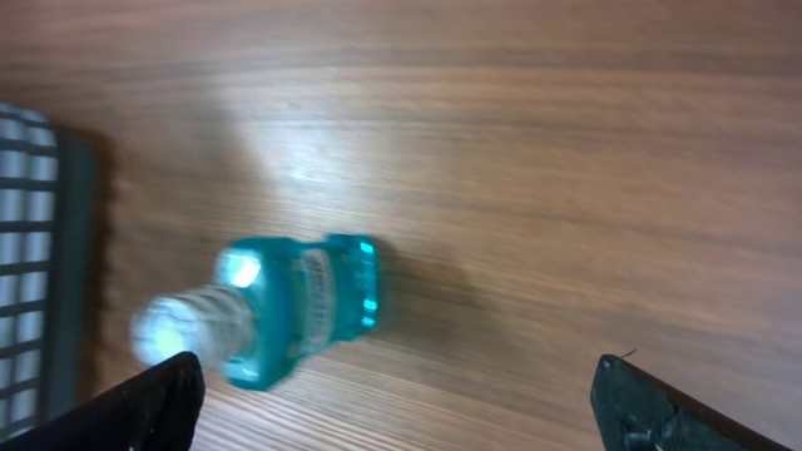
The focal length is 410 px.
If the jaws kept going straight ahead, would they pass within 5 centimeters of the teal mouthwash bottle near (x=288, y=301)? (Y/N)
N
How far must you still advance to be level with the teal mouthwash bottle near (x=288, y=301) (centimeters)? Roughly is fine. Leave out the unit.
9
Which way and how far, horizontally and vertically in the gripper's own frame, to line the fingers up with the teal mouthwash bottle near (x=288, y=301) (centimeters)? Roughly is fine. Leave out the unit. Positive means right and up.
[-5, -4]
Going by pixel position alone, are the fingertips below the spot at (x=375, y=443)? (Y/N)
N
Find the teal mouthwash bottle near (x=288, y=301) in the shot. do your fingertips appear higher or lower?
lower
